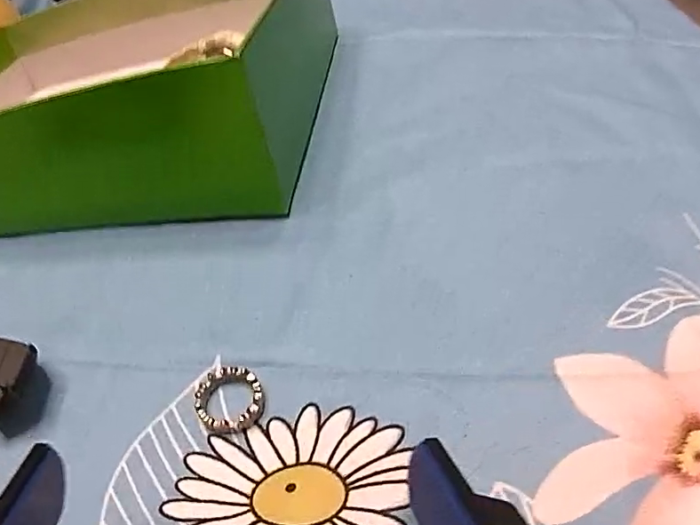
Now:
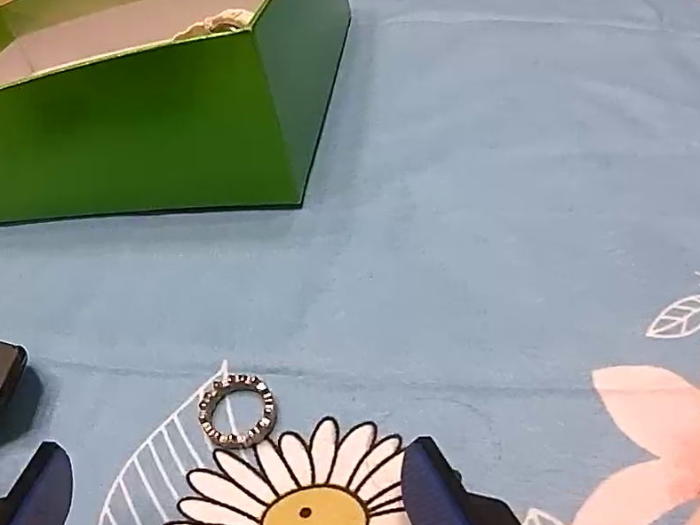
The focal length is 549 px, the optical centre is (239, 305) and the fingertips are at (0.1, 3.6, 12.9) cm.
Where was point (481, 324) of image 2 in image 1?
[452, 319]
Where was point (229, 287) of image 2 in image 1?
[222, 290]
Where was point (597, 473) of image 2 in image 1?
[559, 451]
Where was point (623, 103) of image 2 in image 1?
[596, 112]
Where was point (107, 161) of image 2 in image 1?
[107, 177]
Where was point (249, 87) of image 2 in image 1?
[238, 109]
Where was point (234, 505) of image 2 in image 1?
[226, 483]
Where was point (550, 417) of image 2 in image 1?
[515, 401]
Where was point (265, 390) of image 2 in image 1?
[254, 380]
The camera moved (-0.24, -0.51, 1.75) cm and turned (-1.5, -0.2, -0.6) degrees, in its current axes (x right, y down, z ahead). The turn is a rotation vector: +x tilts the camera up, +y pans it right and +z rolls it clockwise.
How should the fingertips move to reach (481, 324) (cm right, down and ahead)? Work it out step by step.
Match in image 1: (452, 319)
Lens distortion: too large to triangulate
Depth by eye ≈ 15.2 cm
Right of the camera ≈ 7.2 cm
Down from the camera ≈ 0.6 cm
From the fingertips = (right, down, depth) - fingertips = (7.2, 0.6, 15.2) - (0.1, 3.6, 12.9) = (7.1, -3.0, 2.3) cm
Would the fingertips close on that exact spot? no
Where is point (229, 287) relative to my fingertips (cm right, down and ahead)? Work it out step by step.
Match in image 1: (222, 290)
Lens distortion: small
Corrected for the turn = (222, 290) rotated by (1.5, 0.2, 0.6) degrees = (224, 275)
Shift in y = 275 - 287 = -12 px
Pixels from centre = 275 - 305 = -30 px
Depth = (focal length × move down - pixels from centre × move ahead) / shift = (549 × (-0.51) - (-30) × 1.75) / (-12) = (-279.99 - (-52.5)) / (-12) = -227.49 / (-12) = 19.0 cm
Right of the camera = (x - centre x) × depth / focal length = (229 - 239) × 19.0 / 549 = -0.3 cm
Down from the camera = (y - centre y) × depth / focal length = (287 - 305) × 19.0 / 549 = -0.6 cm
From the fingertips = (right, down, depth) - fingertips = (-0.3, -0.6, 19.0) - (0.1, 3.6, 12.9) = (-0.4, -4.2, 6.1) cm
Would the fingertips close on that exact spot? no
